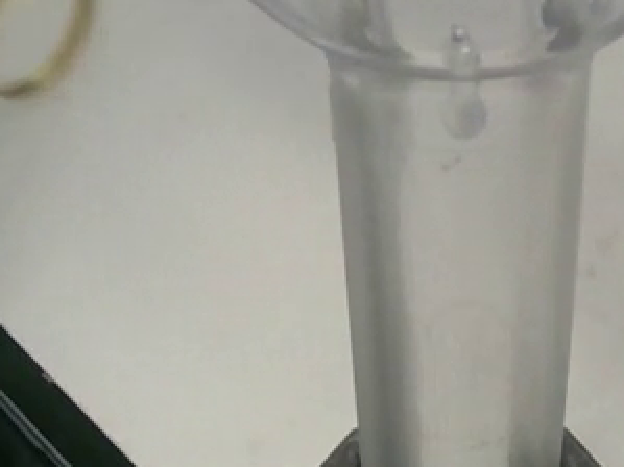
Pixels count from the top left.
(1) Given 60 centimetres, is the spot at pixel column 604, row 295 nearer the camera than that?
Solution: yes
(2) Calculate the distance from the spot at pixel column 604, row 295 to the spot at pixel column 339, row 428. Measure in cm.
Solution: about 12.6 centimetres
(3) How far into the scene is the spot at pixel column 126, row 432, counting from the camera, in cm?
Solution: about 44.3 centimetres
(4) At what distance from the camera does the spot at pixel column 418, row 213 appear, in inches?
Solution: about 3.8 inches
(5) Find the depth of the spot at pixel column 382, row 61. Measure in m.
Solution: about 0.088 metres
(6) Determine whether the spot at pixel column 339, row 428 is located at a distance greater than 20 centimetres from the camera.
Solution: yes
